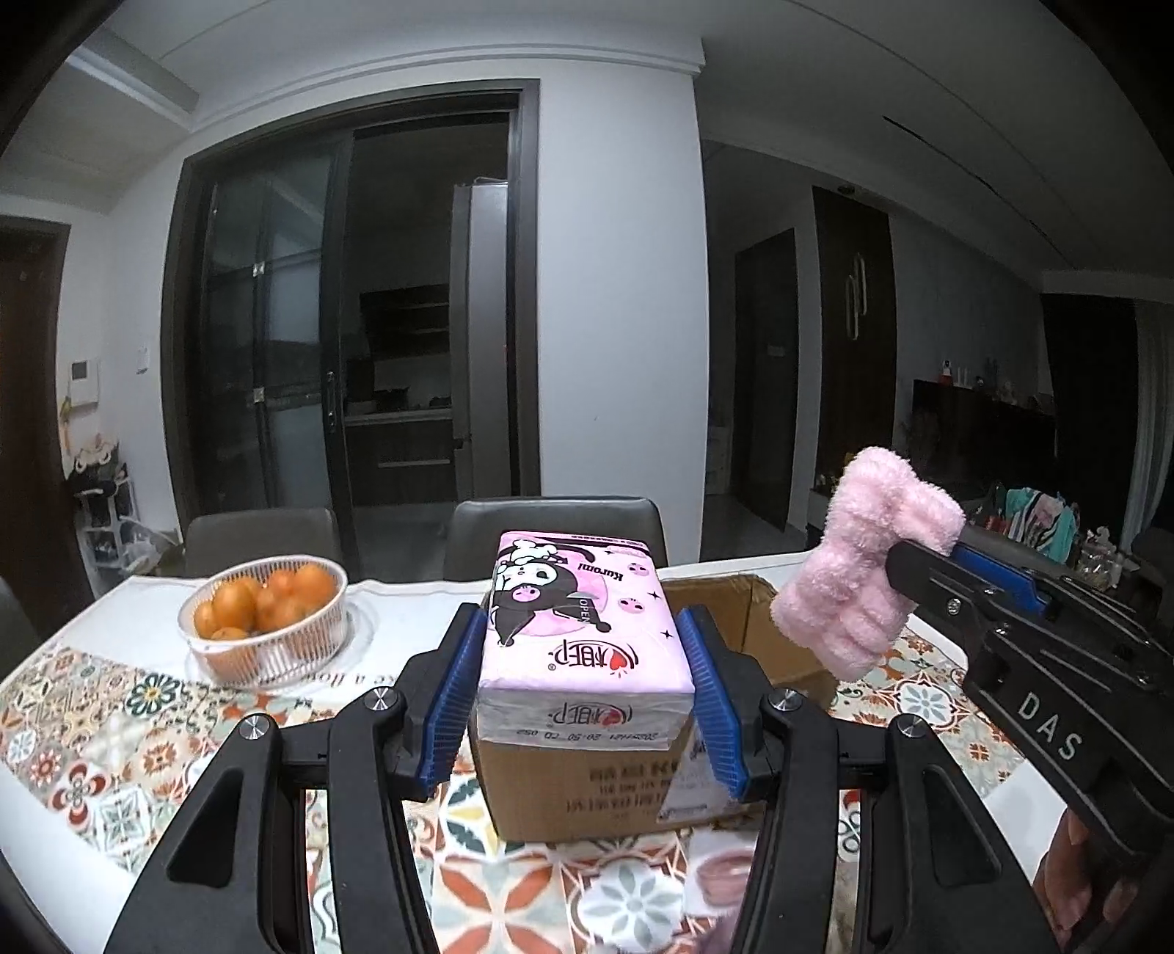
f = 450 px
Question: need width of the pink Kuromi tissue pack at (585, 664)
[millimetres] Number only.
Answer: 49

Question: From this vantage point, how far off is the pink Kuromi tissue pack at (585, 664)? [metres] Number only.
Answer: 0.099

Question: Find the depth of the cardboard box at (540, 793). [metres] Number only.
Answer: 0.239

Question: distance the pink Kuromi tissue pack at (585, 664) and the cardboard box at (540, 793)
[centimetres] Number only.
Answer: 20.5

